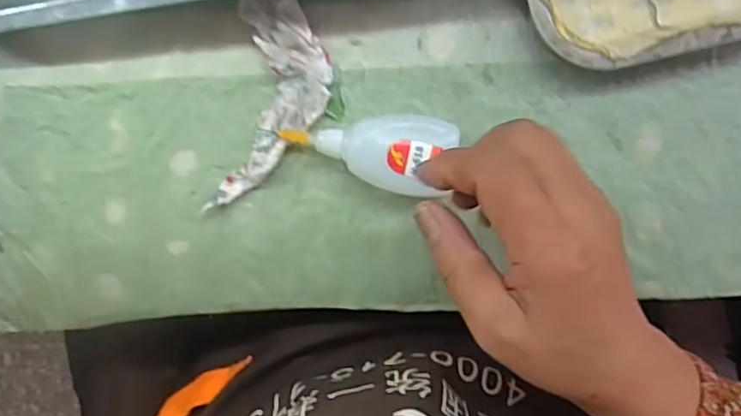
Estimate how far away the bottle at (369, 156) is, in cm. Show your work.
Edges: (279, 132), (459, 145)
True size ≈ 10.3 cm
Size in the image = sqrt((459 - 279)^2 + (145 - 132)^2) = 180 px
Focal length ≈ 590 px
Distance = focal length * true size / size in the image = 590 * 10.3 / 180 = 33.8 cm
